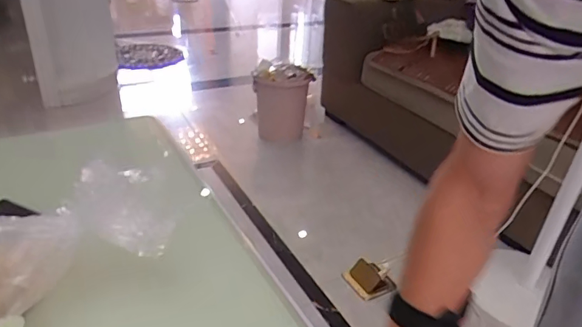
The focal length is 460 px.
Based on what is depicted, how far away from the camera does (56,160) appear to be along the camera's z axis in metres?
1.111

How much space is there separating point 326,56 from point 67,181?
4.015 feet

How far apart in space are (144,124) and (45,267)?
661 mm

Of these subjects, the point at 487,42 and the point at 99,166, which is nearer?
the point at 487,42

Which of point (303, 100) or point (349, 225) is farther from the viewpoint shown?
point (303, 100)

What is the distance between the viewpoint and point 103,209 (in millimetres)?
522

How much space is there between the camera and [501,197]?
15.37 inches

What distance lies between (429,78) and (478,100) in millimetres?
1335

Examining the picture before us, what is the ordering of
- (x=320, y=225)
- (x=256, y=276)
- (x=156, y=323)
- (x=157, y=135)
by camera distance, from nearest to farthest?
(x=156, y=323)
(x=256, y=276)
(x=157, y=135)
(x=320, y=225)

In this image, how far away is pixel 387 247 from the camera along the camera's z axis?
153.0 centimetres

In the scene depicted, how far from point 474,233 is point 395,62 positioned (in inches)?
53.44

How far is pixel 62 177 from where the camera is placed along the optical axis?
1189mm

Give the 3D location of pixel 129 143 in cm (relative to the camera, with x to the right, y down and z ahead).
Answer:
(-40.5, -4.9, 115.8)

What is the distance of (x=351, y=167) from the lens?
161.3 cm

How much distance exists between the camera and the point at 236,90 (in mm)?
2769

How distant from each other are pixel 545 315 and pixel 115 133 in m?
0.942

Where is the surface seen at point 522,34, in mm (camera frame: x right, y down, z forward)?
(140, -78, 278)

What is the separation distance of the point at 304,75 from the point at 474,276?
1.498 metres

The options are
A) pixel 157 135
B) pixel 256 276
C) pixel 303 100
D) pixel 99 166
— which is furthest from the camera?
pixel 303 100

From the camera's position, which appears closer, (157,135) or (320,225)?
(157,135)

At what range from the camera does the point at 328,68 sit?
2.056 meters

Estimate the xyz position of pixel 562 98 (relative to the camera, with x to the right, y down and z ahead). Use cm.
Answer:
(17.9, -4.3, 30.5)

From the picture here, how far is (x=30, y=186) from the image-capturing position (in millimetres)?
1196
